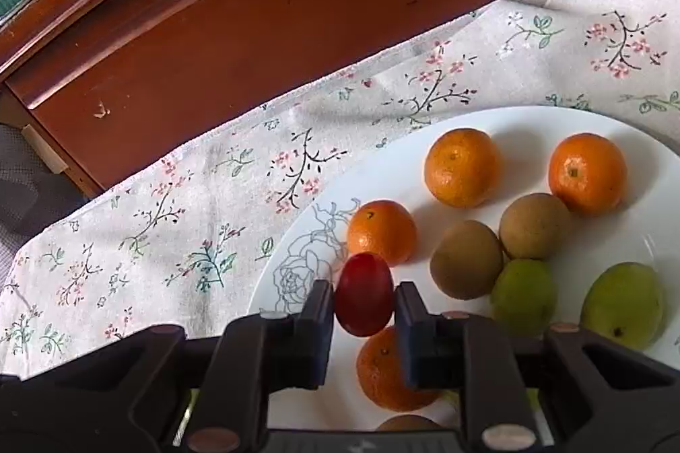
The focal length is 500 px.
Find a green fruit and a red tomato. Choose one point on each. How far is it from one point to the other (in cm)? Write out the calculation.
Green fruit: pixel (623, 304), depth ≈ 13.8 cm
Red tomato: pixel (365, 286), depth ≈ 14.5 cm
Difference across the image ≈ 8.1 cm
Depth difference = 14.5 − 13.8 = 0.7 cm
Total distance = √(difference across the image² + depth difference²) = √(8.1² + 0.7²) = 8.1 cm
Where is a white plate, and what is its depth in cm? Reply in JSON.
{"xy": [671, 225], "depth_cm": 16.4}
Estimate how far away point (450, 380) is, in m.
0.098
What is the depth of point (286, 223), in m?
0.273
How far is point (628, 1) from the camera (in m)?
0.255
